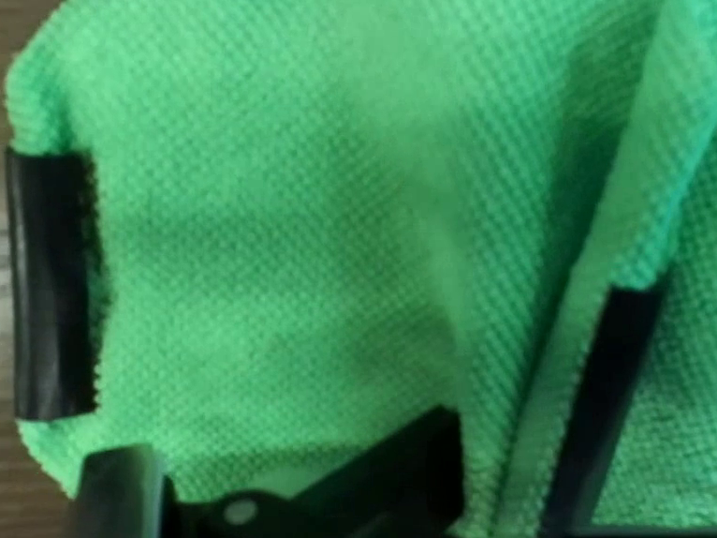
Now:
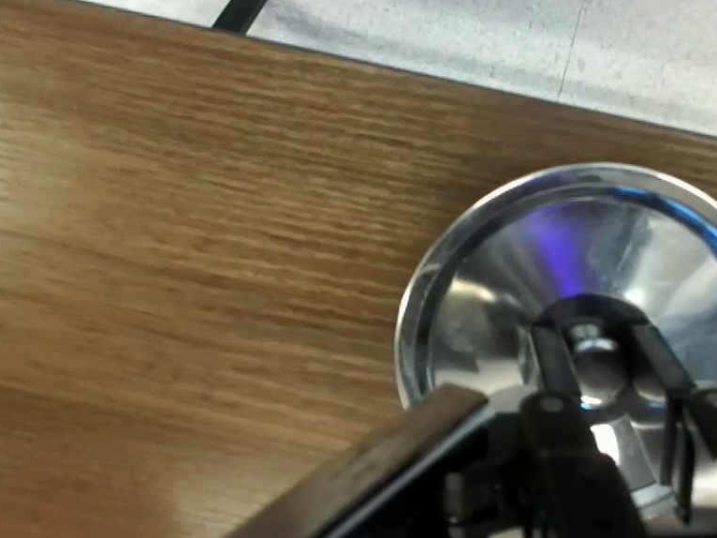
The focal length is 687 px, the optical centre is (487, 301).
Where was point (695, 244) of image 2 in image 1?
out of view
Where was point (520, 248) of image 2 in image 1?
out of view
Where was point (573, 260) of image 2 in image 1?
out of view
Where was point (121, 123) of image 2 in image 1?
out of view
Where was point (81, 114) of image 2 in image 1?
out of view
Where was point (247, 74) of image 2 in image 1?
out of view
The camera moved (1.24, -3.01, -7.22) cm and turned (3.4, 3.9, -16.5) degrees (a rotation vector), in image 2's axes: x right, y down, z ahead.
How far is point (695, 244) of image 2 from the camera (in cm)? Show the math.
In image 1: out of view, so can't triangulate
Depth by eye ≈ 17.1 cm
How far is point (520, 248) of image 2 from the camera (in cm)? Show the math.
In image 1: out of view, so can't triangulate
Depth by eye ≈ 17.1 cm
